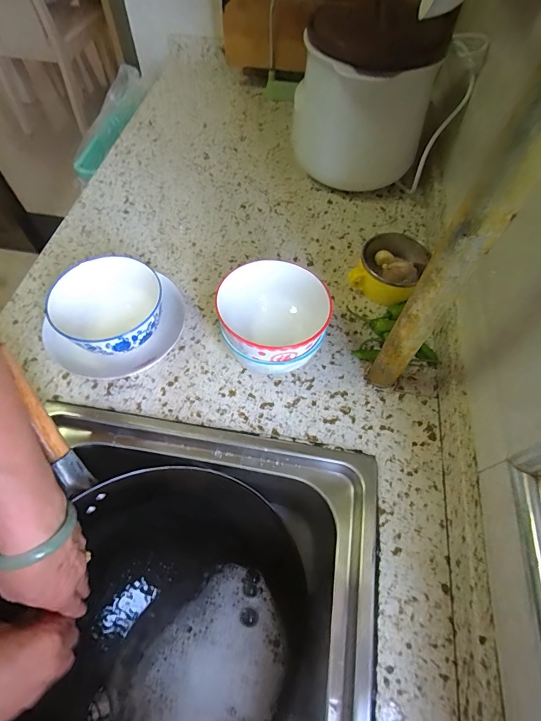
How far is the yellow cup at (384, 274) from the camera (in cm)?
52.0
